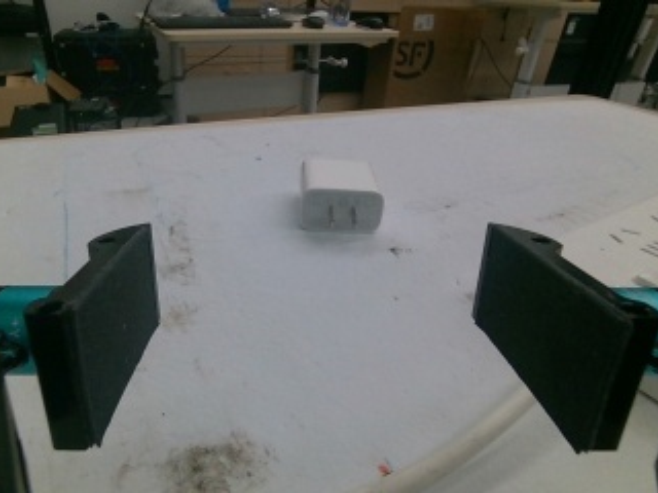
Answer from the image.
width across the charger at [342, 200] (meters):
0.044
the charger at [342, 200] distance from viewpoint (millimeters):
249
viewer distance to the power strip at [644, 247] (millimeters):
203
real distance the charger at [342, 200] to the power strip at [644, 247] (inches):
5.6
